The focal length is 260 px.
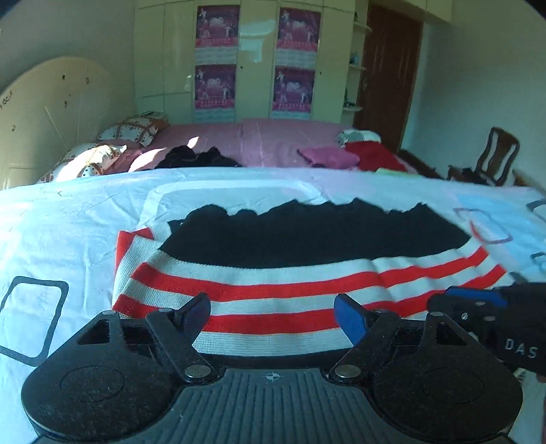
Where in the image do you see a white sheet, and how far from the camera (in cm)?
(68, 211), 29.5 cm

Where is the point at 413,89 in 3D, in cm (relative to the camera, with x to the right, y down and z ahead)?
(187.5, -199.9, 266.0)

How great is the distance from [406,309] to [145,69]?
2.649 m

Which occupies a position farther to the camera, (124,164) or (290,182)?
(124,164)

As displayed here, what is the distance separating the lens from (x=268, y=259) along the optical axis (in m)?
0.225

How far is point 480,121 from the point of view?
1.797 metres

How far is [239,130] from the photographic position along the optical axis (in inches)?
63.78

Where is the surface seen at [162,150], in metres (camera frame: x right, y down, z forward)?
(-0.626, -0.494, 1.287)

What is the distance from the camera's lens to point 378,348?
0.233 feet

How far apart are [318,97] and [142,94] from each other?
5.670ft

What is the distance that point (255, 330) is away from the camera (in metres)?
0.167

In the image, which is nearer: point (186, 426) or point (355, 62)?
point (186, 426)

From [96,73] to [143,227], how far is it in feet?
5.606

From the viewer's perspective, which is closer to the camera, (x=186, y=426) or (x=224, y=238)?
(x=186, y=426)

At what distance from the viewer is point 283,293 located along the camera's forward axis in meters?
0.194

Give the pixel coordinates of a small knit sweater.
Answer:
(289, 260)

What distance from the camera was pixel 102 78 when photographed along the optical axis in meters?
1.227

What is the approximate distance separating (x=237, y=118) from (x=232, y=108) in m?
0.117

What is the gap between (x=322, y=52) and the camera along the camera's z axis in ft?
6.443
